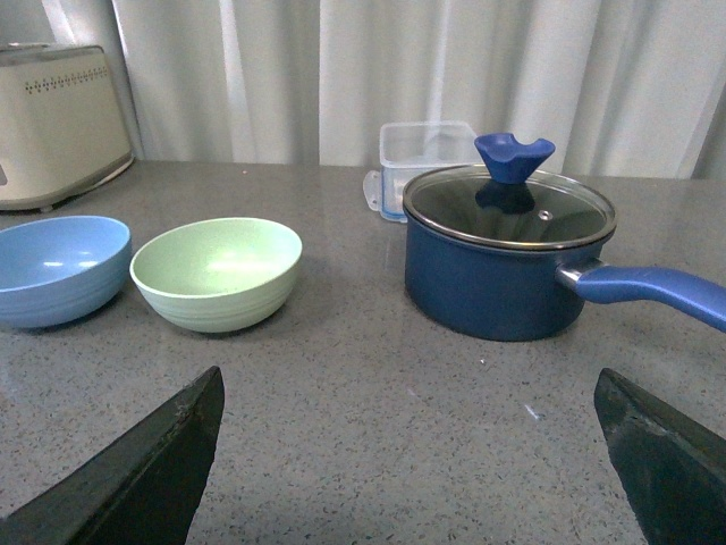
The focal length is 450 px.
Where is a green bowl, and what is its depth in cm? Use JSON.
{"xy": [212, 275], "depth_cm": 41.5}
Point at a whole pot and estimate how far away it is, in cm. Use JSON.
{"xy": [495, 250], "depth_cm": 30.5}
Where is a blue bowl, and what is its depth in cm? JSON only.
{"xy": [51, 266], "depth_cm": 41.3}
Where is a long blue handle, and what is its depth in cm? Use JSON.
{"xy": [699, 298], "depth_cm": 24.1}
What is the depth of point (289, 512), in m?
0.23
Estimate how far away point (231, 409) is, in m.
0.29
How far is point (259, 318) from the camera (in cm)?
34.7
